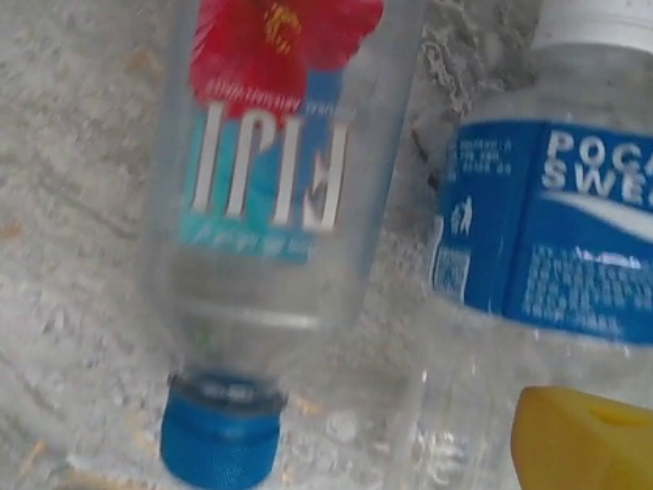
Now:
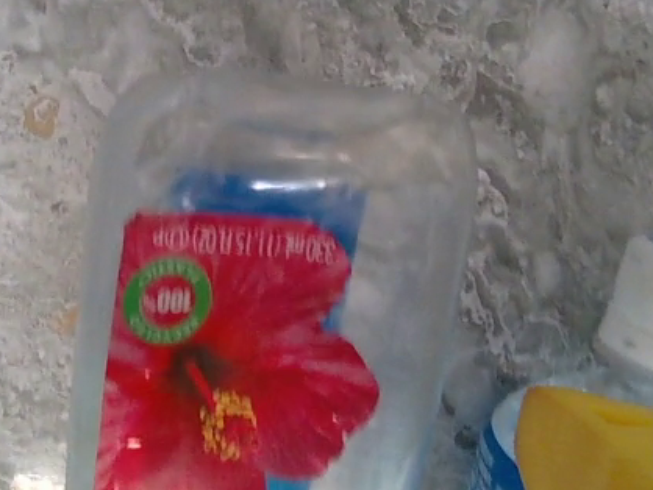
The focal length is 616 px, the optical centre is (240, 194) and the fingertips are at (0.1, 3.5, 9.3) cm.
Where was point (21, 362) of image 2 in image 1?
[94, 94]
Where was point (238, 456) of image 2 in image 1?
[288, 51]
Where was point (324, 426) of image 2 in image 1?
[346, 33]
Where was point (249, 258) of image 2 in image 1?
out of view
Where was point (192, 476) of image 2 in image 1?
[257, 60]
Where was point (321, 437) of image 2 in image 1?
[344, 40]
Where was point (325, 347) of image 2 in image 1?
out of view
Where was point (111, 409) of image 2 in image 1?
out of view
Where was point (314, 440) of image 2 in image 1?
[340, 43]
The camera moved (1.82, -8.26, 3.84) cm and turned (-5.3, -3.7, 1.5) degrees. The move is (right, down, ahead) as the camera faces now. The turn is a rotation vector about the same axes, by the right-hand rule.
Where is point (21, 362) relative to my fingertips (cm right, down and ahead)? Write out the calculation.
Match in image 1: (94, 94)
Lens distortion: small
Without the rotation = (94, 94) rotated by (5.3, 3.7, -1.5) degrees = (130, 40)
Shift in y = 40 - 362 = -322 px
Pixels from centre = 40 - 194 = -154 px
Depth = (focal length × move down - pixels from centre × move ahead) / shift = (616 × (-8.26) - (-154) × 3.84) / (-322) = (-5088.16 - (-591.36)) / (-322) = -4496.8 / (-322) = 14.0 cm
Right of the camera = (x - centre x) × depth / focal length = (21 - 240) × 14.0 / 616 = -5.0 cm
Down from the camera = (y - centre y) × depth / focal length = (362 - 194) × 14.0 / 616 = 3.8 cm
From the fingertips = (right, down, depth) - fingertips = (-5.0, 3.8, 14.0) - (0.1, 3.5, 9.3) = (-5.1, 0.3, 4.7) cm
Would closing now pinch that exact spot? no
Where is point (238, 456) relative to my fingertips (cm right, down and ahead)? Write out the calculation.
Match in image 1: (288, 51)
Lens distortion: small
Without the rotation = (288, 51) rotated by (5.3, 3.7, -1.5) degrees = (325, -14)
Shift in y = -14 - 456 = -470 px
Pixels from centre = -14 - 194 = -208 px
Depth = (focal length × move down - pixels from centre × move ahead) / shift = (616 × (-8.26) - (-208) × 3.84) / (-470) = (-5088.16 - (-798.72)) / (-470) = -4289.44 / (-470) = 9.1 cm
Right of the camera = (x - centre x) × depth / focal length = (238 - 240) × 9.1 / 616 = 0.0 cm
Down from the camera = (y - centre y) × depth / focal length = (456 - 194) × 9.1 / 616 = 3.9 cm
From the fingertips = (right, down, depth) - fingertips = (0.0, 3.9, 9.1) - (0.1, 3.5, 9.3) = (-0.1, 0.4, -0.2) cm
Would closing now pinch that exact spot? yes
